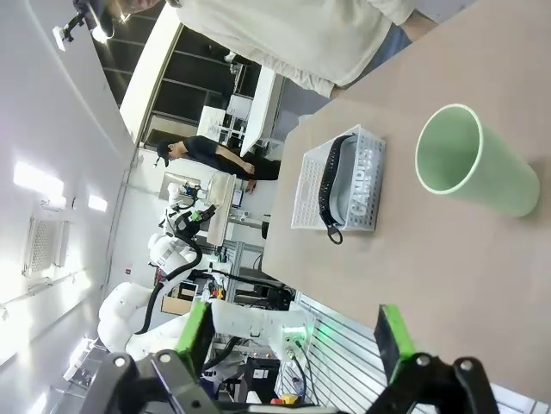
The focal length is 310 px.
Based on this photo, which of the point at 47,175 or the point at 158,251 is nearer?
the point at 158,251

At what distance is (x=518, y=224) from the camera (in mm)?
300

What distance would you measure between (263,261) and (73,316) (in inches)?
143.27

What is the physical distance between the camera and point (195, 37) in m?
4.964

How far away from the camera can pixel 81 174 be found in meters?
3.121

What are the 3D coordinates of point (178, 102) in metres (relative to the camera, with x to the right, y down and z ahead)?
(-1.787, -2.063, 5.247)

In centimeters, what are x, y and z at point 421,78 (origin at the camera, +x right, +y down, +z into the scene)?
(28.4, -26.8, 52.2)

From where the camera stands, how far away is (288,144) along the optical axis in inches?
49.61

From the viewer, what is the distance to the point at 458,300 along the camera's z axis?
0.368 metres

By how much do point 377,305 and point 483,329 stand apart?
0.237 metres

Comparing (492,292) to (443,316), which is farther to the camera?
(443,316)

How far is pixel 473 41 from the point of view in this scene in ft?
1.285

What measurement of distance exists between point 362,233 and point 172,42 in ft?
18.689

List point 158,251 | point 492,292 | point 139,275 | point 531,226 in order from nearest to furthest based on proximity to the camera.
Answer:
point 531,226 → point 492,292 → point 158,251 → point 139,275

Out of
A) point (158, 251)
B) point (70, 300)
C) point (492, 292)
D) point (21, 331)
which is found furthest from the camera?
point (70, 300)

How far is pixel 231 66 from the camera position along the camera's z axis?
517.1 cm

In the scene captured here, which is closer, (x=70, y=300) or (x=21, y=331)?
(x=21, y=331)

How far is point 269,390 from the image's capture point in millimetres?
2176

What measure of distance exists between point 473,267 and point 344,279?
33.5 cm

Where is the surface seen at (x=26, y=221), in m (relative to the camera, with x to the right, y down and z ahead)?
(-2.123, 0.053, 2.032)

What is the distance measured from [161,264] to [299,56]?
2.897 ft

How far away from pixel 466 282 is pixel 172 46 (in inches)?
234.11

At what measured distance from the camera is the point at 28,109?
1714 mm
